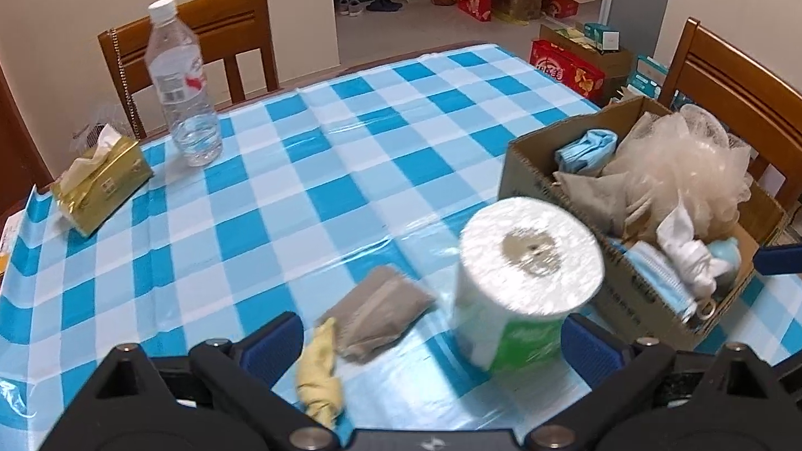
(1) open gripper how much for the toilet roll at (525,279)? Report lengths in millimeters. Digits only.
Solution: 92
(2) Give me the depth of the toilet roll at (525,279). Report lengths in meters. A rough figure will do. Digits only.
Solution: 0.25
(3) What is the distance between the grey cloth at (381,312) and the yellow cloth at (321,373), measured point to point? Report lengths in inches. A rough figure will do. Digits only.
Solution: 3
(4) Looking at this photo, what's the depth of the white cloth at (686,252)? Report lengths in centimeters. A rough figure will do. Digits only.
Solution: 30
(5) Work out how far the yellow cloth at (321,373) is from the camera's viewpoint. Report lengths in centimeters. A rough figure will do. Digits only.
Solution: 28
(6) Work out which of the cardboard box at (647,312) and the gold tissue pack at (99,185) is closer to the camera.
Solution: cardboard box
